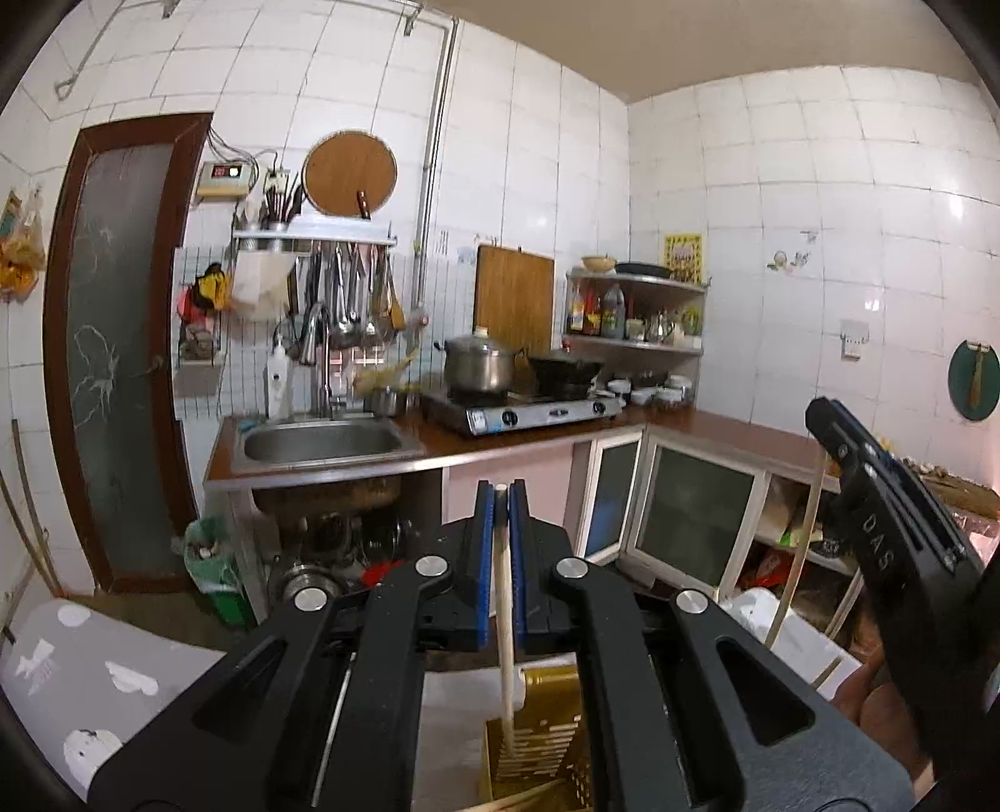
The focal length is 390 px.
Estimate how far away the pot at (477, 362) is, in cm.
129.8
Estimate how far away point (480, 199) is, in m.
1.537
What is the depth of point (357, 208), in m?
1.233
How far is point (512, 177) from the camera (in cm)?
160.3
